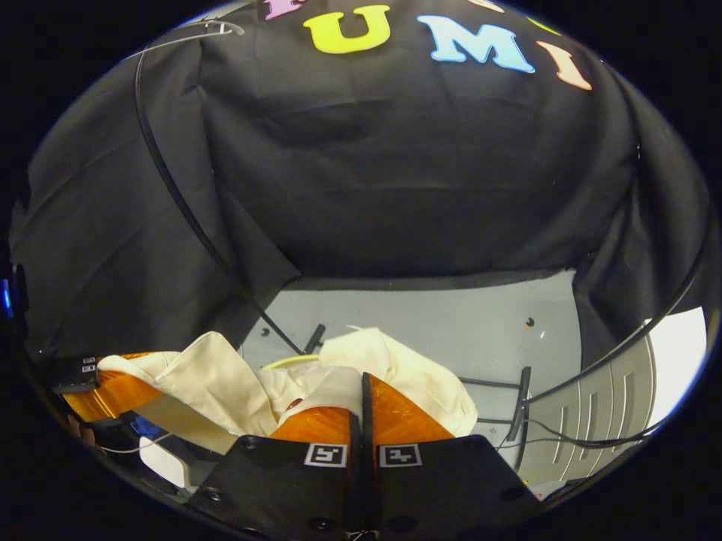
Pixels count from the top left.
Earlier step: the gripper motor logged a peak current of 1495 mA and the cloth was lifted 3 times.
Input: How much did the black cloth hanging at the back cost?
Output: Can't tell from the photo.
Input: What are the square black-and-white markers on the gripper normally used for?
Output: They are normally used to let a camera track the position of the parts they are attached to.
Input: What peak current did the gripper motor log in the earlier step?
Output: The gripper motor logged a peak current of 1495 mA.
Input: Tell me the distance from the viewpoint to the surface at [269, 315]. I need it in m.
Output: 1.027 m
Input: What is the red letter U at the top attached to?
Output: The letter U is actually yellow, and it is on the black cloth.
